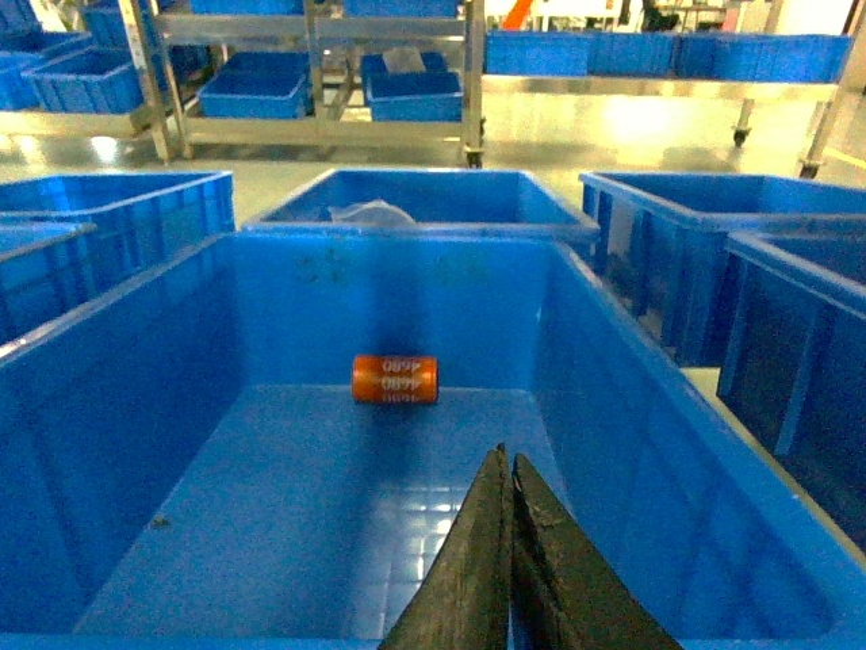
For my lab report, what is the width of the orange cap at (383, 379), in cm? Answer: 4.3 cm
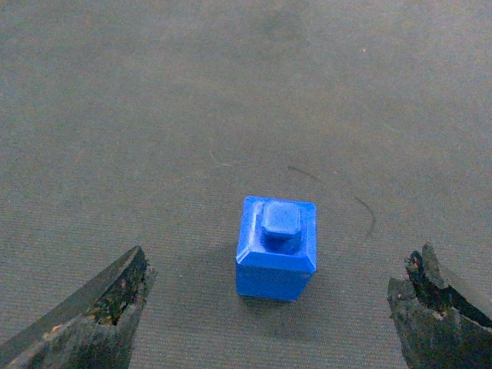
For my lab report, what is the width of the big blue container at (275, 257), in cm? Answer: 4.4 cm
